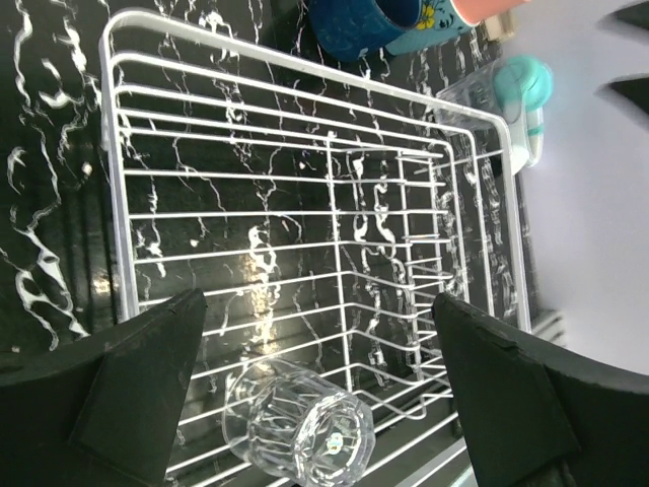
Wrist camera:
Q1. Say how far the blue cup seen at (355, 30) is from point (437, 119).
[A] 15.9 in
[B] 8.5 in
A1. B

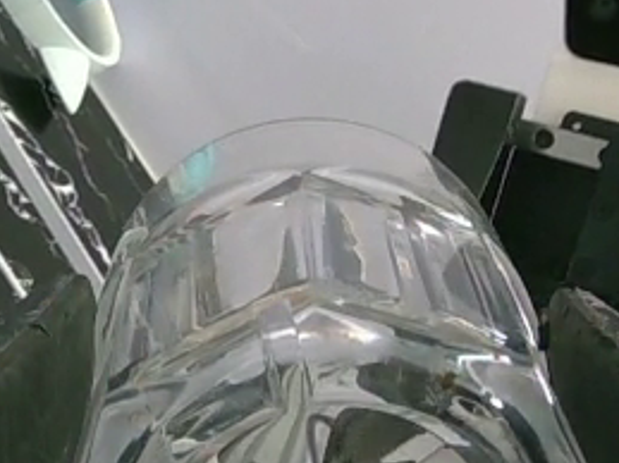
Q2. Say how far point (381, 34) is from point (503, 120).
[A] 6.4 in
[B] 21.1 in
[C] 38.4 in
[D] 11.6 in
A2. B

